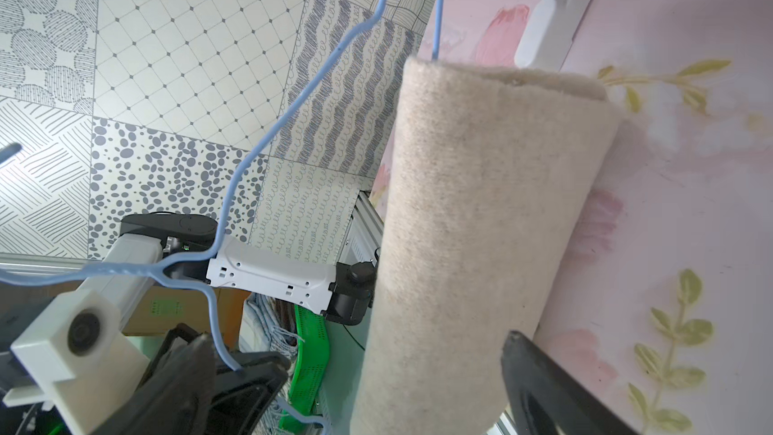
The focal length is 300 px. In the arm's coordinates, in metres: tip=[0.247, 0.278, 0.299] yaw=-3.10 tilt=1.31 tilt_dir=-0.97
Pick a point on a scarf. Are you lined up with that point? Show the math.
Scarf: pixel (479, 219)
Spot straight below the gripper: (730, 357)
Error right in the picture ≈ -0.019 m
Error up in the picture ≈ 0.064 m
Picture right, in the arm's axes = (cos(yaw), sin(yaw)) = (cos(-3.10), sin(-3.10)) = (-0.999, -0.042)
Picture up, in the arm's axes = (-sin(yaw), cos(yaw)) = (0.042, -0.999)
Move = error right × picture right + error up × picture up = -0.019 × (-0.999, -0.042) + 0.064 × (0.042, -0.999) = (0.022, -0.063) m
Target = tip + move = (0.247, 0.278) + (0.022, -0.063) = (0.269, 0.215) m
Length of the move = √(0.022² + (-0.063)²) = 0.067 m
Lined up (within 0.02 m)? 0.067 ≥ 0.02, so no
